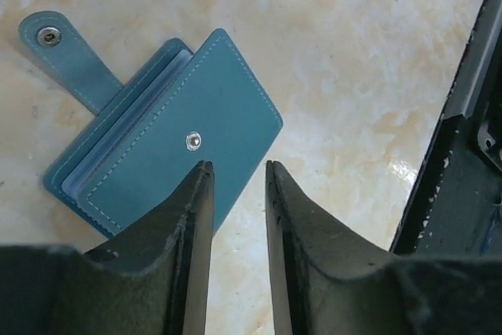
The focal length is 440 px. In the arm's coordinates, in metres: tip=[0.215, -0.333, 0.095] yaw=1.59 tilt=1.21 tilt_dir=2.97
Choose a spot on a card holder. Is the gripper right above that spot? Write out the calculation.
Card holder: pixel (168, 127)
Going straight down, the gripper lands at: (166, 196)
Offset right in the image ~ -0.013 m
Offset up in the image ~ 0.025 m
Image right, in the arm's axes = (cos(yaw), sin(yaw)) = (cos(1.59), sin(1.59)) = (-0.019, 1.000)
Image up, in the arm's axes = (-sin(yaw), cos(yaw)) = (-1.000, -0.019)
Move = offset right * image right + offset up * image up = -0.013 * (-0.019, 1.000) + 0.025 * (-1.000, -0.019) = (-0.025, -0.013) m
Target = tip + move = (0.215, -0.333) + (-0.025, -0.013) = (0.190, -0.346) m
Length of the move = sqrt((-0.025)**2 + (-0.013)**2) = 0.028 m
Lined up (within 0.02 m)? 0.028 >= 0.02, so no
